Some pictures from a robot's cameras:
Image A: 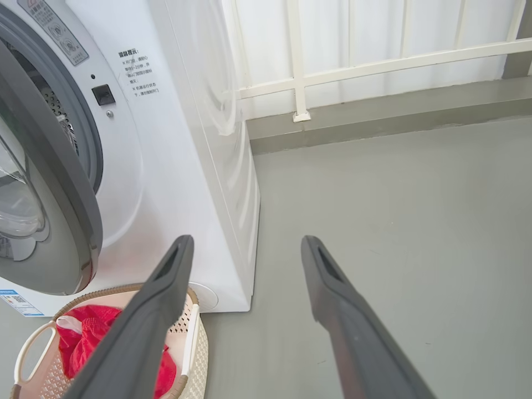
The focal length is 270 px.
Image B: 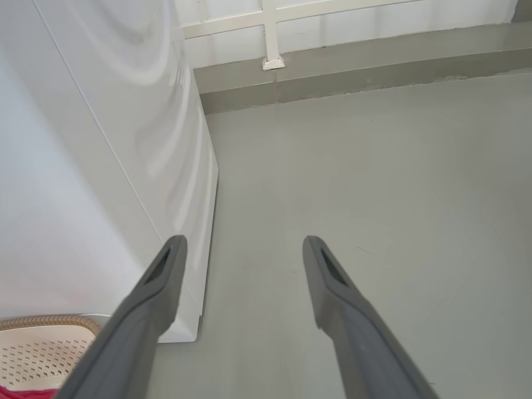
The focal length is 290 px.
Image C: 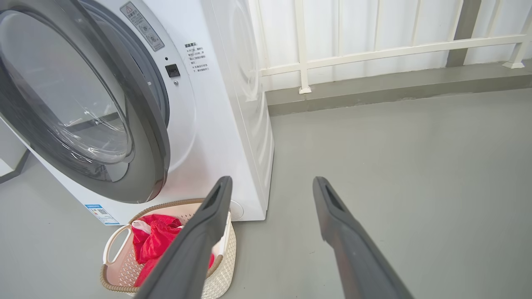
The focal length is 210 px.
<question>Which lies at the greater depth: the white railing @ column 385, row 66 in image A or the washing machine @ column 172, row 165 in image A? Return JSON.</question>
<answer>{"estimate": "white railing"}</answer>
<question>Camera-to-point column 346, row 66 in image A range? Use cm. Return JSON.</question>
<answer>{"estimate_cm": 114.8}</answer>
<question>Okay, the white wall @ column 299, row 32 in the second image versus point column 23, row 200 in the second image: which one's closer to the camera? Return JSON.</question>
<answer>{"estimate": "point column 23, row 200 in the second image"}</answer>
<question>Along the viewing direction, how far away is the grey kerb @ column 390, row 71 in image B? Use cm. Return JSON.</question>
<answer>{"estimate_cm": 90.5}</answer>
